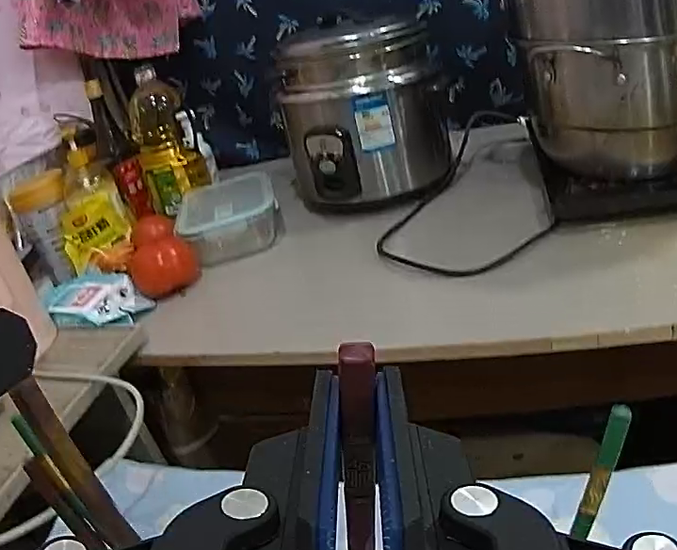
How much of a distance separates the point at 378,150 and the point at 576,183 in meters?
0.27

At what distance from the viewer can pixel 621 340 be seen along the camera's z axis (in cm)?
48.5

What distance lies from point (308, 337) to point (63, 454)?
0.39 metres

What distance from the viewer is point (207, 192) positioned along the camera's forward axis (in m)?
0.90

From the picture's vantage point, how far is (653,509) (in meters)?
0.34

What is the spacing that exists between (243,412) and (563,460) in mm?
505

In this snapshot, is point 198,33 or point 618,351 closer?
point 618,351

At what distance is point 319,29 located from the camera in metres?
0.80

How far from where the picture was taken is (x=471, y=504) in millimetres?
79

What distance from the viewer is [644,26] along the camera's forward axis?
52.3 centimetres

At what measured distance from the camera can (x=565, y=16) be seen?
56.2cm

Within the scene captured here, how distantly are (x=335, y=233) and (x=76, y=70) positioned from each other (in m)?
0.63

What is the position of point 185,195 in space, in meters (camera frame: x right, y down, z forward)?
(-0.255, -0.131, 0.947)

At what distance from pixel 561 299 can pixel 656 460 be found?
0.45 metres

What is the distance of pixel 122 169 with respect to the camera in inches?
37.85

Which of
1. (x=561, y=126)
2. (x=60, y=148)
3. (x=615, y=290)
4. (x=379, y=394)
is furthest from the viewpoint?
(x=60, y=148)

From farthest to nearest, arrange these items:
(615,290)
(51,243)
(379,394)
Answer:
(51,243)
(615,290)
(379,394)

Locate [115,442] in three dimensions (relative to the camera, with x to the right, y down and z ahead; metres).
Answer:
(-0.284, 0.214, 0.686)

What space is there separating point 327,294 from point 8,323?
0.55 metres

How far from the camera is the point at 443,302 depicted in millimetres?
600

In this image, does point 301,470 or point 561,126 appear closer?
point 301,470

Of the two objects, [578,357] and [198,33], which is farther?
[198,33]

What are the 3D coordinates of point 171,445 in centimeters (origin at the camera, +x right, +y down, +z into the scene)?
(-25.0, 25.7, 82.6)
